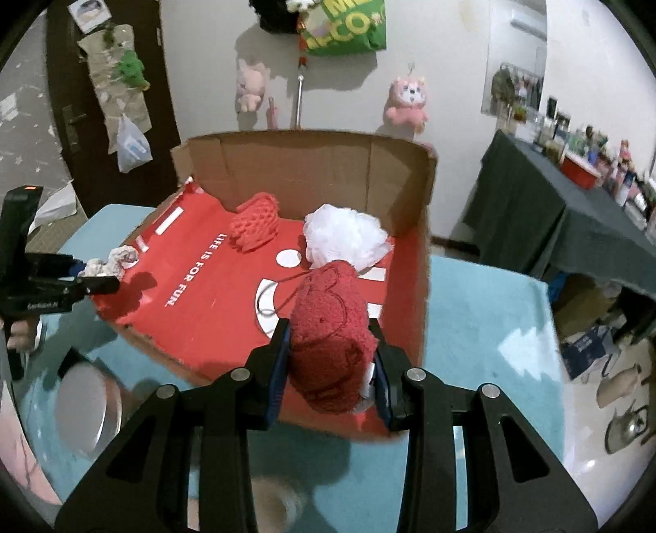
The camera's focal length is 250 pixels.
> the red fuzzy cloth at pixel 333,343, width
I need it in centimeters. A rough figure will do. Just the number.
3
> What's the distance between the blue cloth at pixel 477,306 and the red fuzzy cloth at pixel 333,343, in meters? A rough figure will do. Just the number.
0.24
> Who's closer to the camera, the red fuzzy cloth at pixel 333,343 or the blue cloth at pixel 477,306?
red fuzzy cloth
